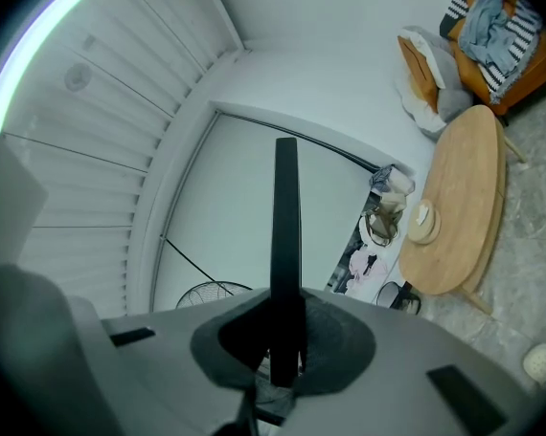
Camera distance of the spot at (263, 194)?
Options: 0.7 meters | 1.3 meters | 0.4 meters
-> 1.3 meters
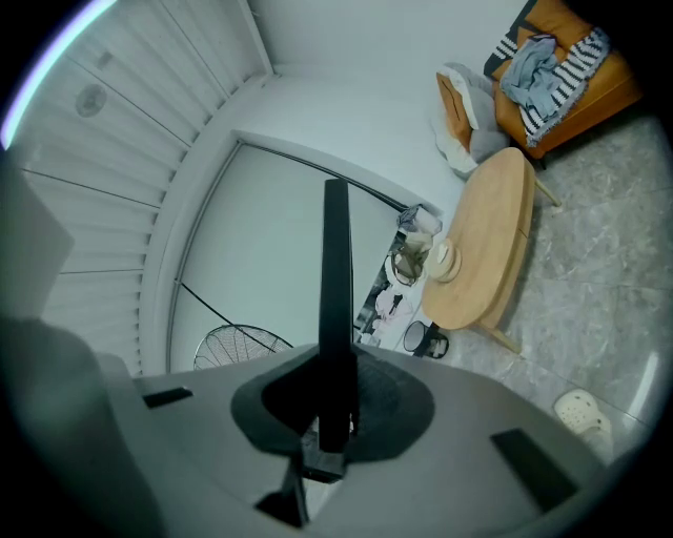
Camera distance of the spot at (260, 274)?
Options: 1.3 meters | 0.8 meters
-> 1.3 meters
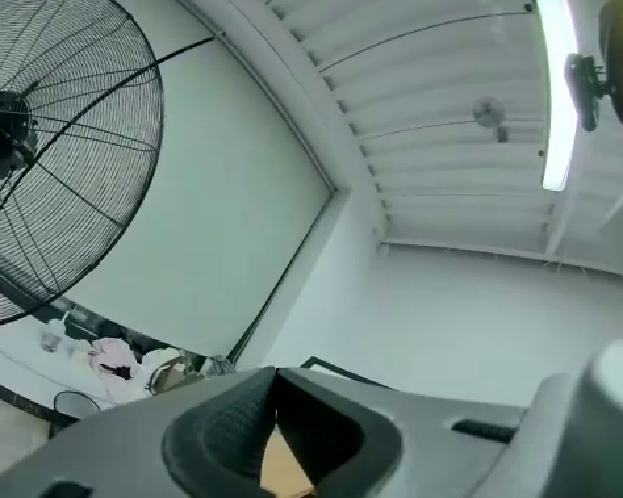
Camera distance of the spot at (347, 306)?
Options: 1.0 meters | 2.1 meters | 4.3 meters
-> 2.1 meters
